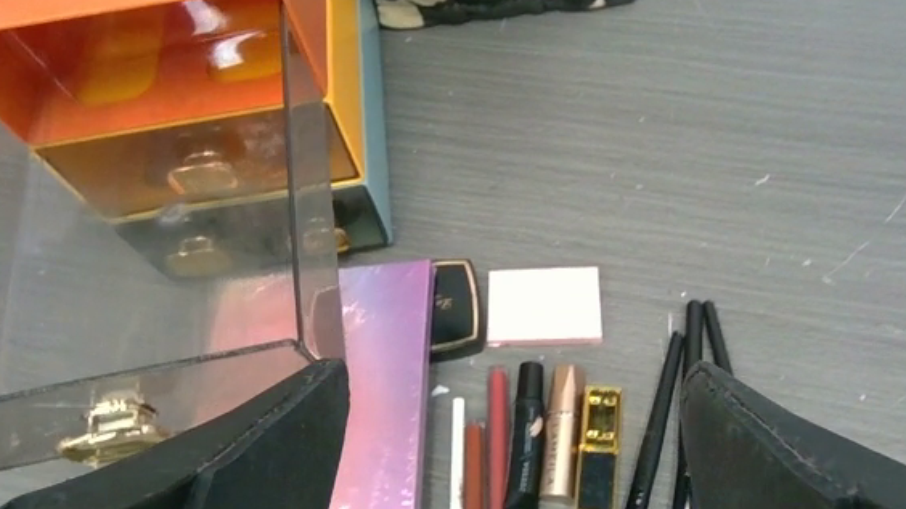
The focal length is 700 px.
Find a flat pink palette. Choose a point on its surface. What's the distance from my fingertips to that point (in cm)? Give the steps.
Where the fingertips would meet: at (509, 377), depth ≈ 14.9 cm
Flat pink palette: at (542, 309), depth ≈ 44.9 cm
Ahead = object depth - fingertip depth = 44.9 - 14.9 = 30.0 cm
Right of the fingertips ≈ 1.5 cm
Down from the fingertips ≈ -0.8 cm
Straight-line distance = √(ahead² + right² + down²) = √(30.0² + 1.5² + (-0.8)²) = 30.0 cm
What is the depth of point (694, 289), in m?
0.461
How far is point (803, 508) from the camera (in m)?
0.086
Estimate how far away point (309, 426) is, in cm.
12.4
